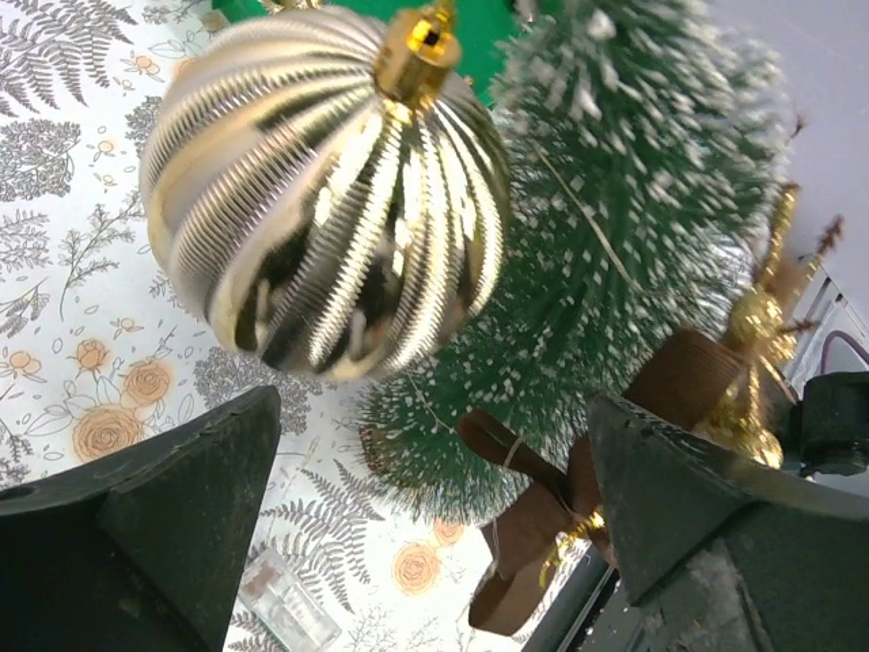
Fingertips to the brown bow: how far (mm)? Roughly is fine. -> about 71 millimeters
